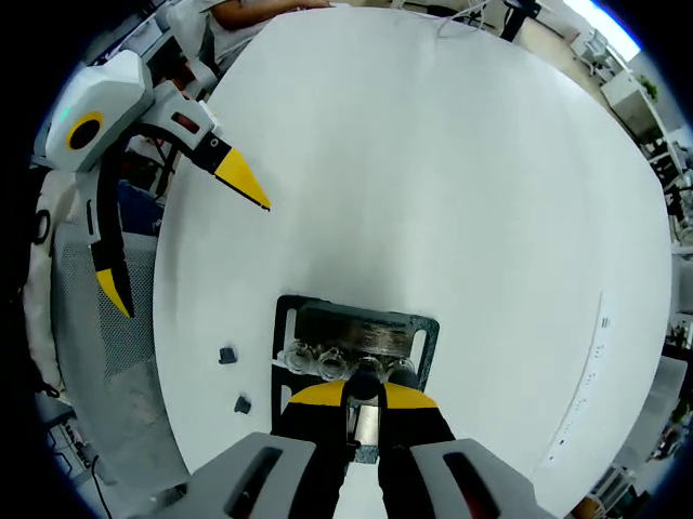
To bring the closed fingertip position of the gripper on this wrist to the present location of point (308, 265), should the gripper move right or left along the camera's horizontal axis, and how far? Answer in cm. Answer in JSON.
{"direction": "left", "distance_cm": 4.7}

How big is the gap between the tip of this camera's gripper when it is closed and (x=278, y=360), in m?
0.064

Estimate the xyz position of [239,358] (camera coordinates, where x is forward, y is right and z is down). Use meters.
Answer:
(0.195, -0.117, 0.083)

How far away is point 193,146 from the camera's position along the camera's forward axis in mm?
101

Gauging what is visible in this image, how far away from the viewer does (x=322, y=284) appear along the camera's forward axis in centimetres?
19.2

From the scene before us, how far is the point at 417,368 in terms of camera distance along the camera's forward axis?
18.6 centimetres

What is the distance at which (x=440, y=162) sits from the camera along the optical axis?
0.618 ft

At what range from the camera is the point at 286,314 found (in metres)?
0.189

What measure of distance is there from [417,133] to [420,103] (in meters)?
0.046

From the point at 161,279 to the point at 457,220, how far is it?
328 millimetres

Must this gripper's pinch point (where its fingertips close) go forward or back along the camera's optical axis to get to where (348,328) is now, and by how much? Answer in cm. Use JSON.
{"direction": "forward", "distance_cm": 2.1}

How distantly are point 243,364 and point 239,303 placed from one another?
2.47 inches

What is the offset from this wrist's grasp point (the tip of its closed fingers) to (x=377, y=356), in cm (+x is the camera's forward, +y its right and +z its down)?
(1.9, 0.9, -0.8)

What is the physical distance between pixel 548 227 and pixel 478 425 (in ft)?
0.751

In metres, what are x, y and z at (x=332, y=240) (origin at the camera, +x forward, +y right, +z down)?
(0.192, -0.021, -0.029)

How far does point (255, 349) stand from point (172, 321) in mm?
120

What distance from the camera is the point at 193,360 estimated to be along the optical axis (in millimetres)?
198

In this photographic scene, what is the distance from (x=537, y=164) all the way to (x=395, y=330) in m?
0.250

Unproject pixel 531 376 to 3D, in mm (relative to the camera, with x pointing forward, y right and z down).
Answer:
(182, 192, 114)

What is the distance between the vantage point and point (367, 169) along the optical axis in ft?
0.627

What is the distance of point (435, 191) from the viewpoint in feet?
0.618

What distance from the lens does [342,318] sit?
0.487ft
